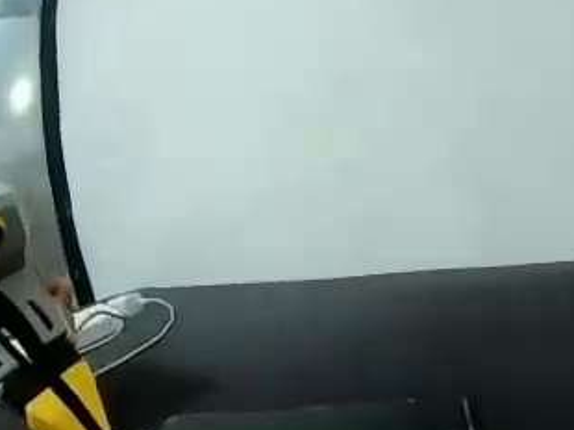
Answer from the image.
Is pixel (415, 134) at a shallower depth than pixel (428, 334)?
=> Nope
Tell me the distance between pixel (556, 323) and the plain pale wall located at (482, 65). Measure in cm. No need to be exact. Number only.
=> 30
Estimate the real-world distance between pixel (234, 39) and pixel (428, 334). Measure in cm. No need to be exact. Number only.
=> 53
